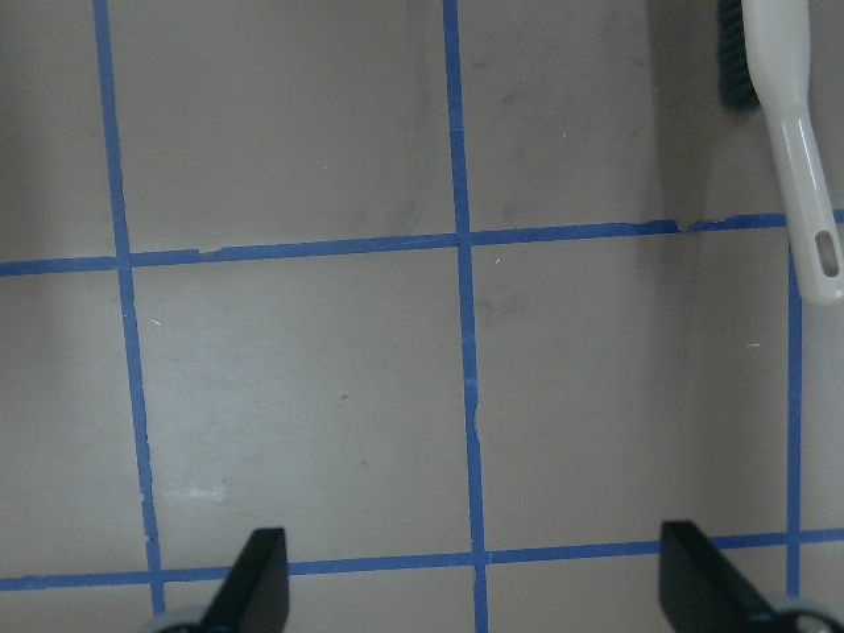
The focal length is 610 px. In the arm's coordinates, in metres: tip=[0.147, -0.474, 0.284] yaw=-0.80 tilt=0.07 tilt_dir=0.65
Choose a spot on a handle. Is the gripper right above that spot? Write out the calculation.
Handle: at (815, 247)
Spot straight below the gripper: (441, 385)
Error right in the picture ≈ 0.217 m
Error up in the picture ≈ 0.089 m
Picture right, in the arm's axes = (cos(yaw), sin(yaw)) = (cos(-0.80), sin(-0.80)) = (0.697, -0.717)
Picture up, in the arm's axes = (-sin(yaw), cos(yaw)) = (0.717, 0.697)
Move = error right × picture right + error up × picture up = 0.217 × (0.697, -0.717) + 0.089 × (0.717, 0.697) = (0.215, -0.094) m
Goal = tip + move = (0.147, -0.474) + (0.215, -0.094) = (0.362, -0.568) m
Length of the move = √(0.215² + (-0.094)²) = 0.235 m
Lined up (within 0.02 m)? 0.235 ≥ 0.02, so no
